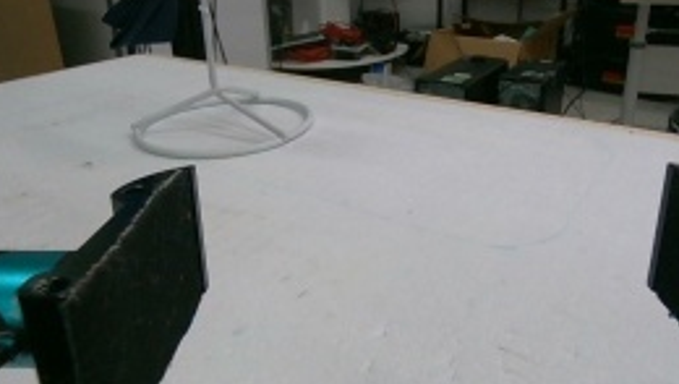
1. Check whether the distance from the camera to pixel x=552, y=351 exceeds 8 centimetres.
Yes
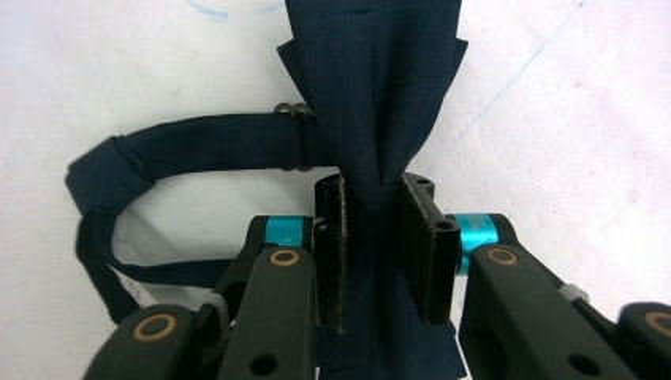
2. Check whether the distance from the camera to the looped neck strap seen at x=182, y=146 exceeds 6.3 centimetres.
Yes
